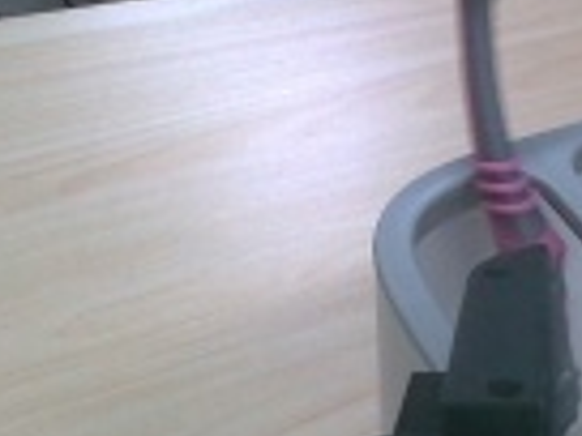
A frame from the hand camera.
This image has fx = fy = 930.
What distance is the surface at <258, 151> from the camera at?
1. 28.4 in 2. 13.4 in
2.
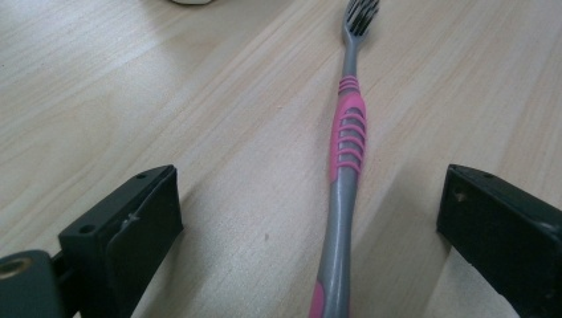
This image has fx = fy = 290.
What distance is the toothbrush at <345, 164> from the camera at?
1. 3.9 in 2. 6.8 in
1.
